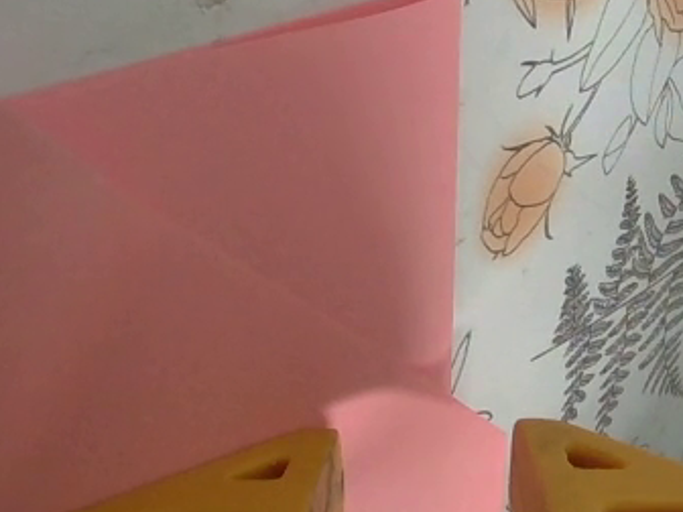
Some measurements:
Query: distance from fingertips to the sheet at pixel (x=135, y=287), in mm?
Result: Distance is 44 mm.
